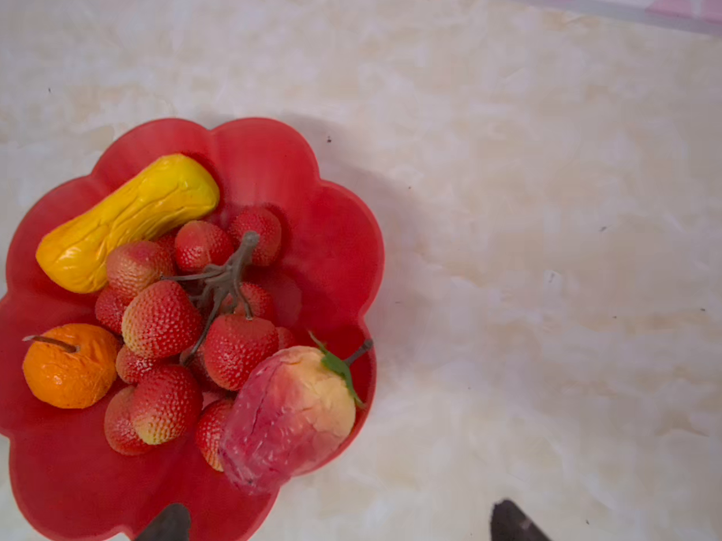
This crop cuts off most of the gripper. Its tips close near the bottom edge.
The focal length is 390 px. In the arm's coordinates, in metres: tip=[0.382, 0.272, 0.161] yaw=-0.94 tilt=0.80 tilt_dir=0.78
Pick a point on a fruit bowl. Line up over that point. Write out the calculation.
Fruit bowl: pixel (88, 493)
Going straight down, the gripper lands at: (369, 473)
Gap right in the image ≈ -0.157 m
Gap up in the image ≈ -0.008 m
Image right, in the arm's axes = (cos(yaw), sin(yaw)) = (cos(-0.94), sin(-0.94)) = (0.590, -0.808)
Image up, in the arm's axes = (-sin(yaw), cos(yaw)) = (0.808, 0.590)
Move = gap right * image right + gap up * image up = -0.157 * (0.590, -0.808) + (-0.008) * (0.808, 0.590) = (-0.099, 0.122) m
New position = tip + move = (0.382, 0.272) + (-0.099, 0.122) = (0.283, 0.394) m
Length of the move = sqrt((-0.099)^2 + 0.122^2) = 0.157 m
Lined up before the move (within 0.02 m)? 0.157 >= 0.02, so no
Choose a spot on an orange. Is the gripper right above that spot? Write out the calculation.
Orange: pixel (72, 353)
Going straight down, the gripper lands at: (369, 473)
Gap right in the image ≈ -0.171 m
Gap up in the image ≈ 0.064 m
Image right, in the arm's axes = (cos(yaw), sin(yaw)) = (cos(-0.94), sin(-0.94)) = (0.590, -0.808)
Image up, in the arm's axes = (-sin(yaw), cos(yaw)) = (0.808, 0.590)
Move = gap right * image right + gap up * image up = -0.171 * (0.590, -0.808) + 0.064 * (0.808, 0.590) = (-0.049, 0.176) m
New position = tip + move = (0.382, 0.272) + (-0.049, 0.176) = (0.333, 0.448) m
Length of the move = sqrt((-0.049)^2 + 0.176^2) = 0.183 m
Lined up (within 0.02 m)? 0.183 >= 0.02, so no
